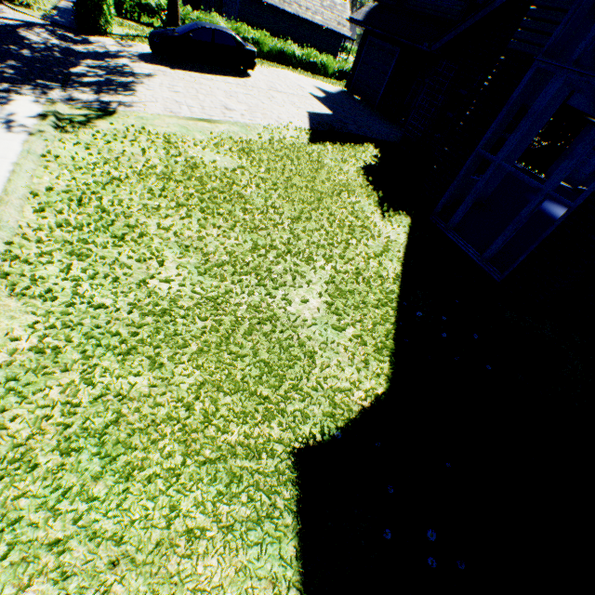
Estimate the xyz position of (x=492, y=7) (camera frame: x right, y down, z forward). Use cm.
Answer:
(604, -897, 922)

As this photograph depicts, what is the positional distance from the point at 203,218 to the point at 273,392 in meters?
4.07

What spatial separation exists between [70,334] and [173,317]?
49.5 inches

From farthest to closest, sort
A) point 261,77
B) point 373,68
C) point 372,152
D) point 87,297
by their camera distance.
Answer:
point 373,68 → point 261,77 → point 372,152 → point 87,297

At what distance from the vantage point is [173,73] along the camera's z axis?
12.8 meters

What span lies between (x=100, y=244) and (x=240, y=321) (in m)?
2.81

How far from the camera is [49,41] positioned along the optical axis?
468 inches

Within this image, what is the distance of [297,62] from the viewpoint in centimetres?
2575

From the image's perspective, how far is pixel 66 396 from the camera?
3.40 meters

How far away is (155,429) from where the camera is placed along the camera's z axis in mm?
3361

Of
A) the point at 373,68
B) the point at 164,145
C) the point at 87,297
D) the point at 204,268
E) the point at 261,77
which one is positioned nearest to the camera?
the point at 87,297

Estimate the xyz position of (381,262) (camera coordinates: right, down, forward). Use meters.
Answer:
(1.83, -0.76, 6.48)

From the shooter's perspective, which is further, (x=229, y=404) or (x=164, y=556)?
(x=229, y=404)

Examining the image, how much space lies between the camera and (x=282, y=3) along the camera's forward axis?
82.6ft

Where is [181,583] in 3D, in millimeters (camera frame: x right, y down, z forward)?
(-1014, 2506, 2607)

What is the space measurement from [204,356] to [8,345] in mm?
2278

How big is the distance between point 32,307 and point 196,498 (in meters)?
3.35

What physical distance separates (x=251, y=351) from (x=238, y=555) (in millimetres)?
2243

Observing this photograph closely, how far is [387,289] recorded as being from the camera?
19.4ft

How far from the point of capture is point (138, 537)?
2705 mm

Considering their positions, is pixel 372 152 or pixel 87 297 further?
pixel 372 152

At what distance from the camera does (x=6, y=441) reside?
2969 millimetres

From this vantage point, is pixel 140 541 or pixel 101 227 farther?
pixel 101 227
